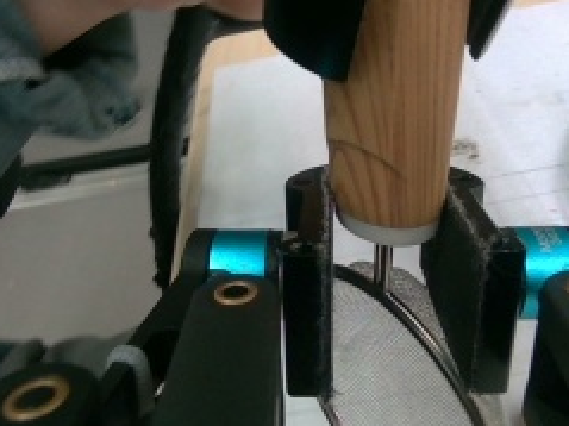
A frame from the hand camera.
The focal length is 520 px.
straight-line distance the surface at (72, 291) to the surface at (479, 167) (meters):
1.10
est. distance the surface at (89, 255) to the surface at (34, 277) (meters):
0.13
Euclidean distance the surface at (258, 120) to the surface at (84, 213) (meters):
1.13
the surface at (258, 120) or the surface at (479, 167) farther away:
surface at (258, 120)
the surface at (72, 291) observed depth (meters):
1.20
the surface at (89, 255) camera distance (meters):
1.28
